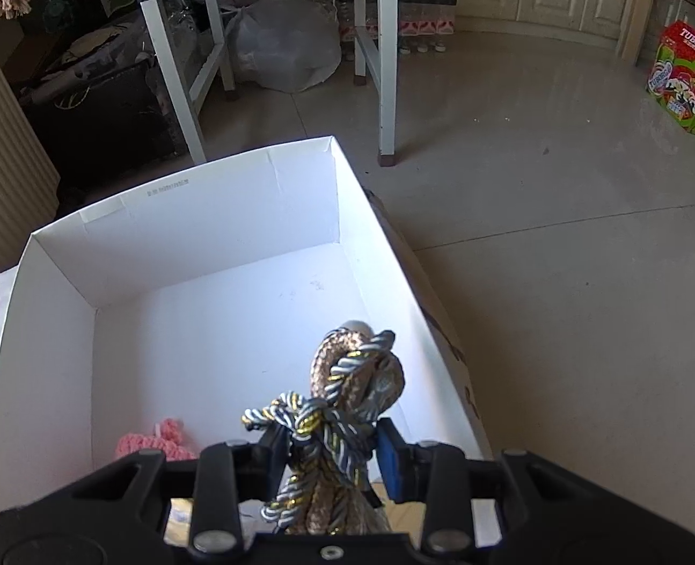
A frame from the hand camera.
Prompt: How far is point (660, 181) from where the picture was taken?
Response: 70.5 centimeters

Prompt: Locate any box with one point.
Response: (53, 299)

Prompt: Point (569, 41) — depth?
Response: 124.4 centimeters

